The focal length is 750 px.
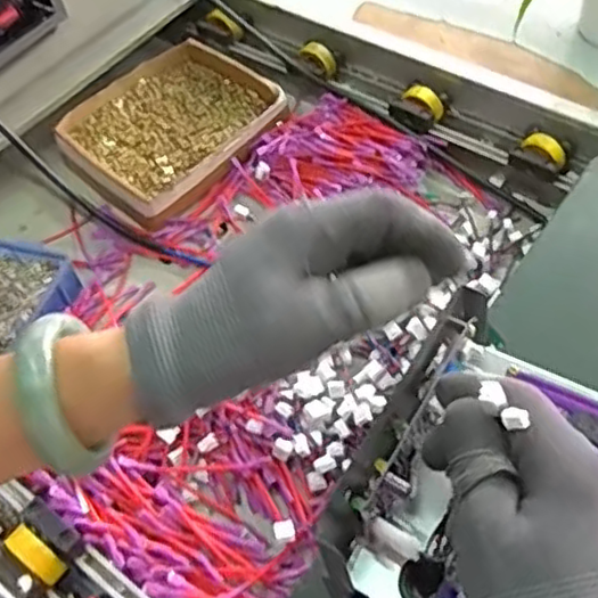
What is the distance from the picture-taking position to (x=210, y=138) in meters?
0.845

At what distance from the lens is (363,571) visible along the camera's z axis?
39.5cm

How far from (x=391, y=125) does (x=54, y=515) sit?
0.496 metres

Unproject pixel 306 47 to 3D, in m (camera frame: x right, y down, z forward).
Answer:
(0.010, -0.306, 0.873)

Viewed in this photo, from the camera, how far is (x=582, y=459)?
286mm

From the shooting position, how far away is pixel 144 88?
2.988 feet

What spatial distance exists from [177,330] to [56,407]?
58 mm

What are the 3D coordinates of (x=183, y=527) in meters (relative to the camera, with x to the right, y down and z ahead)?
(-0.086, 0.170, 0.626)

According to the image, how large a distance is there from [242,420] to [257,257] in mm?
362

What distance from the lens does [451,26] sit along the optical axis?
2.732 ft

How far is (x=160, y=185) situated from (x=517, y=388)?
22.58 inches

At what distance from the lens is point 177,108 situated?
35.22 inches

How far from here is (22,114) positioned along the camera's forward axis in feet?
2.801

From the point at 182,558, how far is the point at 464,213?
40.8 cm

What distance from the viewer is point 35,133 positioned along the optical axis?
900 mm

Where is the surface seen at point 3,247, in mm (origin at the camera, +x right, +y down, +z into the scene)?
(-288, -58, 774)

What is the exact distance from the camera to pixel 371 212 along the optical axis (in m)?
0.322
